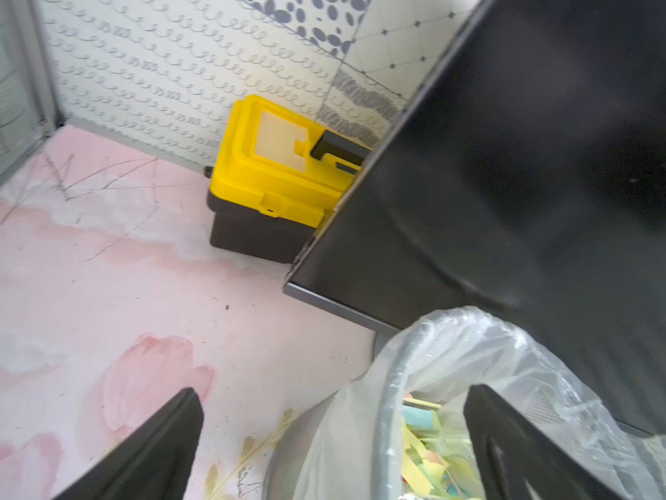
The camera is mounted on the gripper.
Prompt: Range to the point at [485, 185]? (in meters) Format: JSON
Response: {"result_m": 0.173}

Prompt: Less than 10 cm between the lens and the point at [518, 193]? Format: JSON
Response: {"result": false}

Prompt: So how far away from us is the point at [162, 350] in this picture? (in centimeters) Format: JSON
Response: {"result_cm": 34.9}

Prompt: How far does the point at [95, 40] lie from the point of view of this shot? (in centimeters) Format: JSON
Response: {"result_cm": 38.9}

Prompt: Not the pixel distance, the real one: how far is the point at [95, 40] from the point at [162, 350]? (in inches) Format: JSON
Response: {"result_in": 16.3}

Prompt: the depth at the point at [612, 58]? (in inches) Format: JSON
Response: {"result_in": 4.8}

